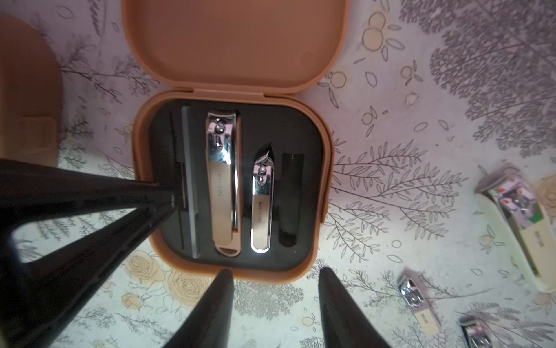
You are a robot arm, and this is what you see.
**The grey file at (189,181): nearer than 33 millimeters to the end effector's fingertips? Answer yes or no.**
no

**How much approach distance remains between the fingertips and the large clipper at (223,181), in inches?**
~1.4 inches

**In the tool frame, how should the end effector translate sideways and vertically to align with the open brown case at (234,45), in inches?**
0.8 inches to the left, 3.8 inches up

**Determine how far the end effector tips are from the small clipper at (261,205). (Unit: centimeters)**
~4.0 centimeters

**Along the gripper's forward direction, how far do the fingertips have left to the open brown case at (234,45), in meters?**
~0.052 meters

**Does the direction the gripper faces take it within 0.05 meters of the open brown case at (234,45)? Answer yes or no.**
no

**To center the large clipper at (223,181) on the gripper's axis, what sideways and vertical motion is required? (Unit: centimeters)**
3.0 centimeters to the left, 3.3 centimeters up

